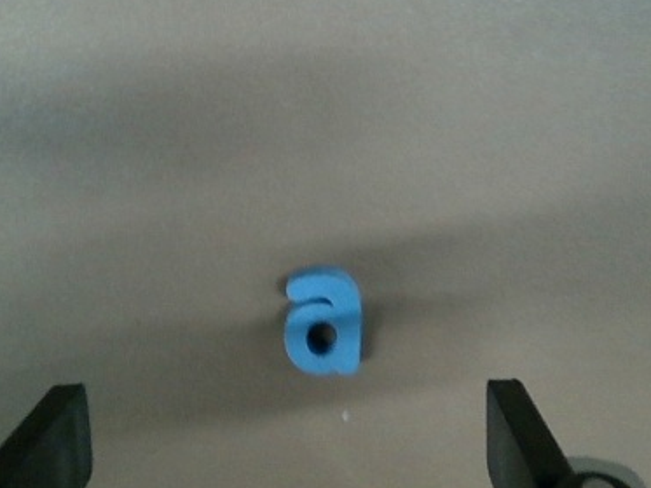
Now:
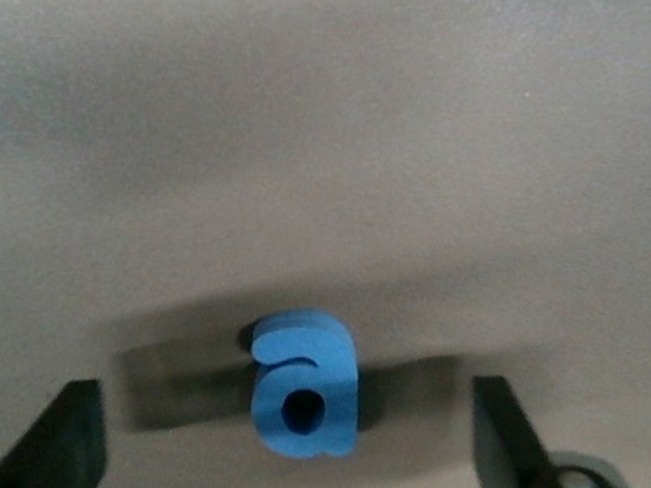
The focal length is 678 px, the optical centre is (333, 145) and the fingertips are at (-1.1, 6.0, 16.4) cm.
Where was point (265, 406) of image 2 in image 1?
[293, 334]
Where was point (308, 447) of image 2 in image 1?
[324, 366]
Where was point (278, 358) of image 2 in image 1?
[304, 298]
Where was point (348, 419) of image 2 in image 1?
[354, 345]
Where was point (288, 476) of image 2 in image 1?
[308, 391]
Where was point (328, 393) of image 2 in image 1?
[340, 325]
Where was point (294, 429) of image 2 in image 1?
[314, 352]
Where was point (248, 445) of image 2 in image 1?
[278, 361]
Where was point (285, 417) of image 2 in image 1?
[308, 342]
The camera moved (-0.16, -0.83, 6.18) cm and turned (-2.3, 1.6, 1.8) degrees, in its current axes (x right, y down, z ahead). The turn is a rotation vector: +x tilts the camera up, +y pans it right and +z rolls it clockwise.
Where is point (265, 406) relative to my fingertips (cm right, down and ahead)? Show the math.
Match in image 1: (293, 334)
Lens distortion: small
With the camera's turn undone = (293, 334) rotated by (2.3, -1.6, -1.8) degrees = (280, 307)
Shift in y = 307 - 406 = -99 px
Pixels from centre = 307 - 145 = 162 px
Depth = (focal length · move down - pixels from centre · move ahead) / shift = (678 · (-0.83) - 162 · 6.18) / (-99) = (-562.74 - 1001.16) / (-99) = -1563.9 / (-99) = 15.8 cm
Right of the camera = (x - centre x) · depth / focal length = (265 - 333) · 15.8 / 678 = -1.6 cm
Down from the camera = (y - centre y) · depth / focal length = (406 - 145) · 15.8 / 678 = 6.1 cm
Offset = (right, down, depth) - fingertips = (-1.6, 6.1, 15.8) - (-1.1, 6.0, 16.4) = (-0.5, 0.1, -0.6) cm
Between the fingers? yes
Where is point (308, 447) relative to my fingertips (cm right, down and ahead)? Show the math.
Match in image 1: (324, 366)
Lens distortion: small
With the camera's turn undone = (324, 366) rotated by (2.3, -1.6, -1.8) degrees = (312, 337)
Shift in y = 337 - 447 = -110 px
Pixels from centre = 337 - 145 = 192 px
Depth = (focal length · move down - pixels from centre · move ahead) / shift = (678 · (-0.83) - 192 · 6.18) / (-110) = (-562.74 - 1186.56) / (-110) = -1749.3 / (-110) = 15.9 cm
Right of the camera = (x - centre x) · depth / focal length = (308 - 333) · 15.9 / 678 = -0.6 cm
Down from the camera = (y - centre y) · depth / focal length = (447 - 145) · 15.9 / 678 = 7.1 cm
Offset = (right, down, depth) - fingertips = (-0.6, 7.1, 15.9) - (-1.1, 6.0, 16.4) = (0.5, 1.1, -0.5) cm
Between the fingers? maybe
